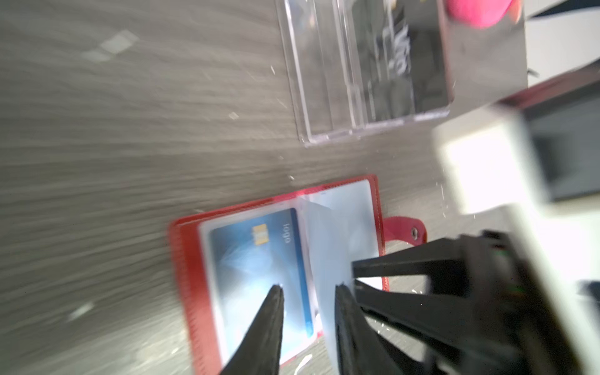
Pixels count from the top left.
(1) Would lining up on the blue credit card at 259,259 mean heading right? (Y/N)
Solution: N
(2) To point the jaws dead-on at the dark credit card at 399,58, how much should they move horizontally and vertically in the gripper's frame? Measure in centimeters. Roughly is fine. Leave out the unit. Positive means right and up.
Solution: [7, 9]
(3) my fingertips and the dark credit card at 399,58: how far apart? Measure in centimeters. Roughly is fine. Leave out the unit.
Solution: 15
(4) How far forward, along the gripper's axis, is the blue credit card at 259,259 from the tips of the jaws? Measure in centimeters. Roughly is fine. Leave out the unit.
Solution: 4
